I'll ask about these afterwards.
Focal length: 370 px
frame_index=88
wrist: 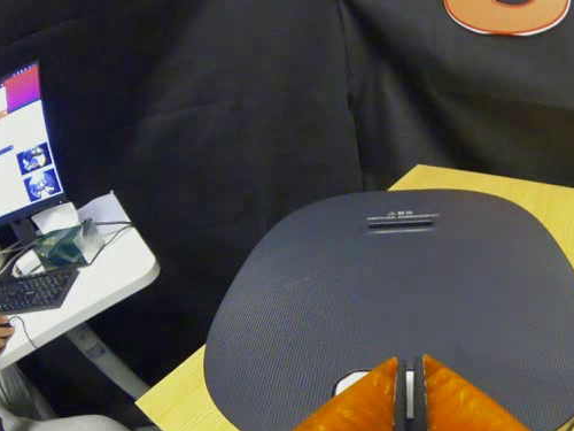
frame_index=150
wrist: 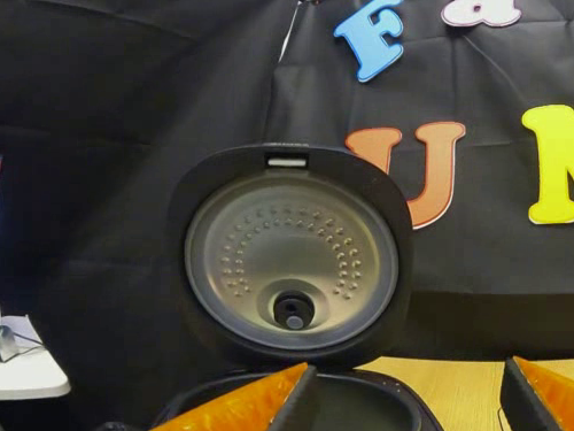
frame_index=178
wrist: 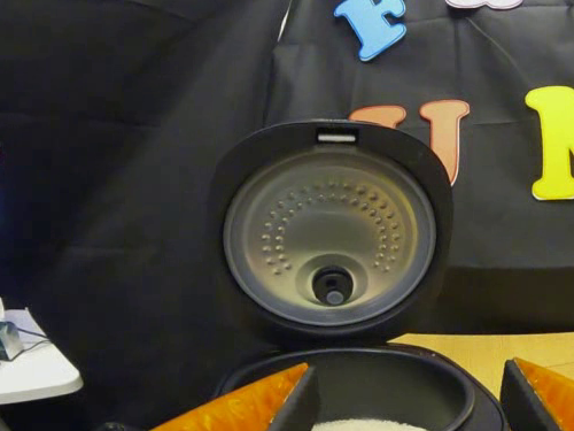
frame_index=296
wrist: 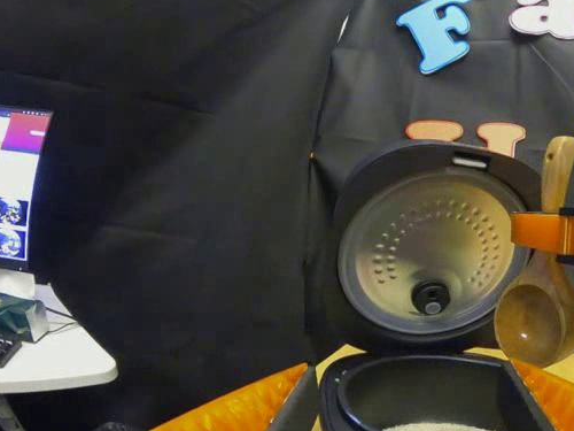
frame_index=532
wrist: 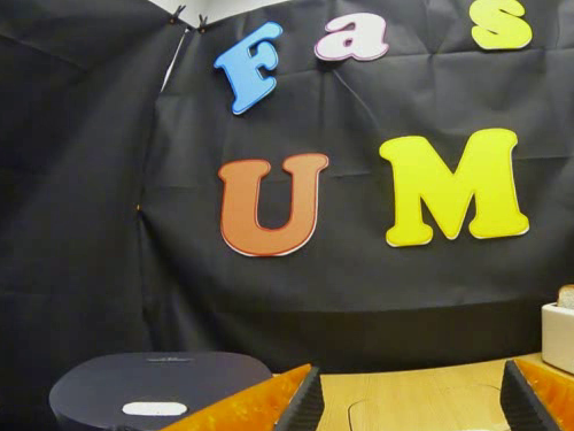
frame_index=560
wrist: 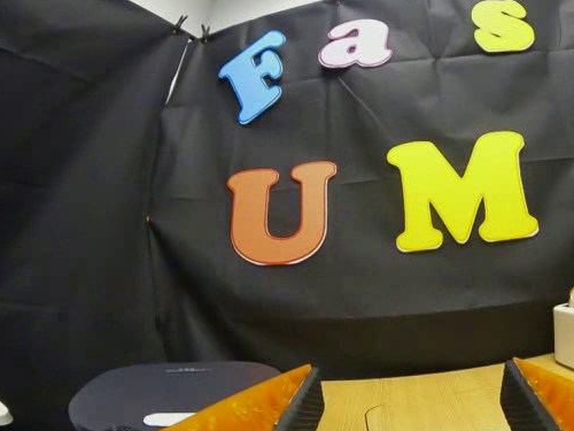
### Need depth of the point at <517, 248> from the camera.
about 67.1 cm

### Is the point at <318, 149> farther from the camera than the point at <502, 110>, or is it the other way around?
the point at <318, 149>

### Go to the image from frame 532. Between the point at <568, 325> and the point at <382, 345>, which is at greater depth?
the point at <382, 345>

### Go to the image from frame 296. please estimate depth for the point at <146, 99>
about 81.4 cm

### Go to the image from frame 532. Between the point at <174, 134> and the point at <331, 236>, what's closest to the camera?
the point at <331, 236>

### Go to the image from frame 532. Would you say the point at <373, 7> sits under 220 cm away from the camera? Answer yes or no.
yes

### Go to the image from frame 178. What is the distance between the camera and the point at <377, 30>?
about 90.3 cm

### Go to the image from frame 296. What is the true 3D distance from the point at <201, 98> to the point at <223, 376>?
about 80.9 cm

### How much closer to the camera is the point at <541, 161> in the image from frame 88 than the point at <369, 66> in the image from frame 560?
33.9 cm

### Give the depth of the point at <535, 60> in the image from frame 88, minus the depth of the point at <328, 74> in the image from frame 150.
-54.4 cm

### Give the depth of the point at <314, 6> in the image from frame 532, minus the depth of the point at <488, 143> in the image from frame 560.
30.9 cm

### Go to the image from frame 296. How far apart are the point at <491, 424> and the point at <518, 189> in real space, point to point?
about 29.5 cm

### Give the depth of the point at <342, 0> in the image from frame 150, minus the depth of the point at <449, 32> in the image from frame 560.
23.6 cm

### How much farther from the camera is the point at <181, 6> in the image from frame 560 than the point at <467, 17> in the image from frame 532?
62.8 cm

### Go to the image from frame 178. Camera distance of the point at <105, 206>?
about 84.3 cm

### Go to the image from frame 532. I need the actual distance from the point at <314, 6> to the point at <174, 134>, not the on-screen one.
about 64.3 cm

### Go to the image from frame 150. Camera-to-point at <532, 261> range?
about 59.5 cm

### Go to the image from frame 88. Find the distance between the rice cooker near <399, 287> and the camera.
about 17.3 cm

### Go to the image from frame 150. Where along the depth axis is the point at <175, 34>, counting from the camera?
about 93.5 cm

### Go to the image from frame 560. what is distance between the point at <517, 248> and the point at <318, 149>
about 56.3 cm

